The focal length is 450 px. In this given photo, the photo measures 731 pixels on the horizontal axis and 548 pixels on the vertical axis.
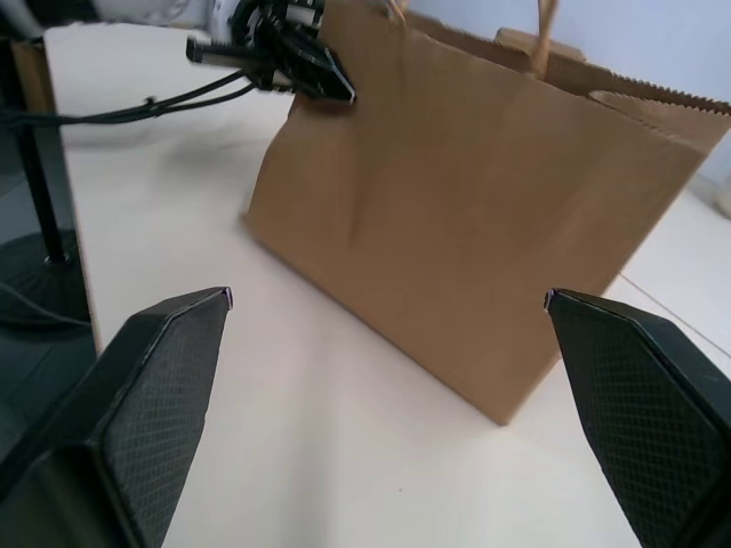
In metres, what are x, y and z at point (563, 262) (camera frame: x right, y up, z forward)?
(0.089, 0.005, 0.196)

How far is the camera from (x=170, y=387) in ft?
0.226

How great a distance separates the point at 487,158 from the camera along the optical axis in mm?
206

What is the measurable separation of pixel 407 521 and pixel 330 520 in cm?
3.1

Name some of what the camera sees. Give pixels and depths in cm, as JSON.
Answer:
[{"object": "paper bag", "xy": [481, 218], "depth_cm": 21.3}]

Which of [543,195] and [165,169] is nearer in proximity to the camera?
[543,195]

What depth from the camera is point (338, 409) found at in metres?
0.222

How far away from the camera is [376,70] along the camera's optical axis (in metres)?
0.234

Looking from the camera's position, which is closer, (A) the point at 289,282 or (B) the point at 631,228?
(B) the point at 631,228

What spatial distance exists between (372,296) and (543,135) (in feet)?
0.390

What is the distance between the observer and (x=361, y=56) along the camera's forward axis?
237 millimetres

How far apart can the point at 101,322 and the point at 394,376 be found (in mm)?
153

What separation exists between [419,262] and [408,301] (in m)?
0.023

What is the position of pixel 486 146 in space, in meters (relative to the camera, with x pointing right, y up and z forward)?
(0.058, 0.058, 0.205)

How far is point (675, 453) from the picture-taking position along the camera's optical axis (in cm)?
6.0

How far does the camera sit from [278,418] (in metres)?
0.210

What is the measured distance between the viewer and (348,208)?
0.256 m

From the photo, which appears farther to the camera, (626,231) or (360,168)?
(360,168)
